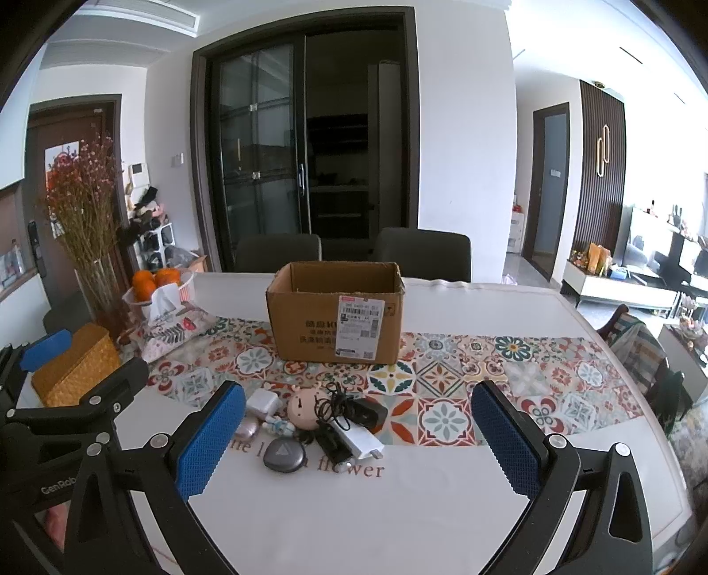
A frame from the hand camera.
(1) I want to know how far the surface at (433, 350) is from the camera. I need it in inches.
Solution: 21.5
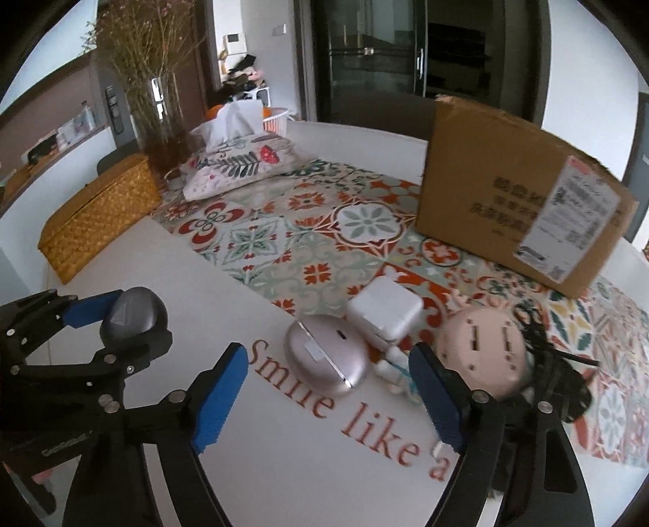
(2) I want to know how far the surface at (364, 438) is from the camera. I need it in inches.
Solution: 5.4
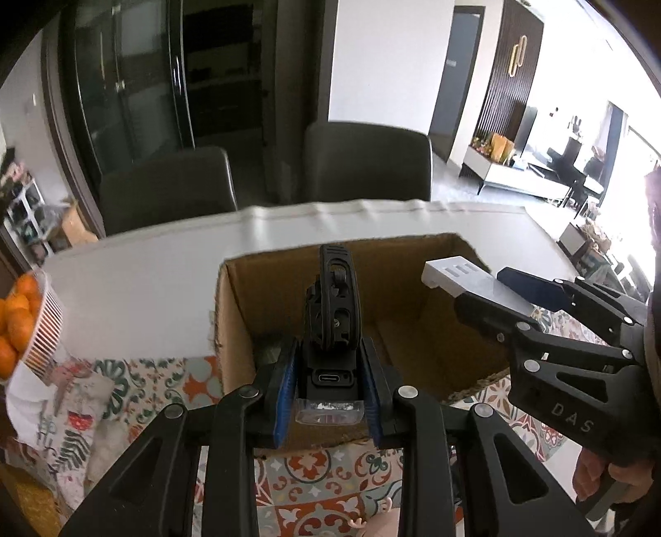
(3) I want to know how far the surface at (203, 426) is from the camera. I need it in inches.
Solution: 2.5
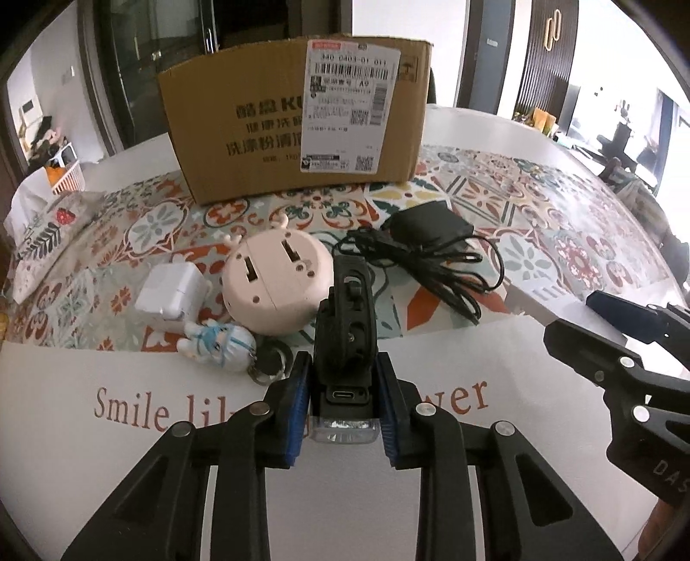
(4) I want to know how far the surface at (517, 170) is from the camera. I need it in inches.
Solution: 12.4
